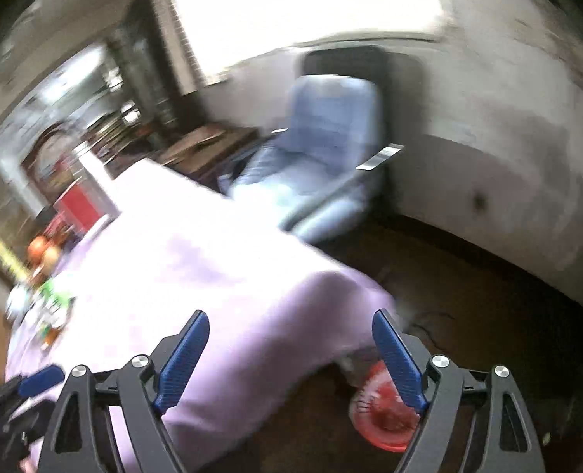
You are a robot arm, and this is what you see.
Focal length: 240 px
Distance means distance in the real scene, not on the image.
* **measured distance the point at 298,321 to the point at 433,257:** 104.7 cm
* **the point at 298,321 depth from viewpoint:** 17.0 cm
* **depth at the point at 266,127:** 129.9 cm
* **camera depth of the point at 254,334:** 16.3 cm
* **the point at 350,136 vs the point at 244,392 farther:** The point at 350,136
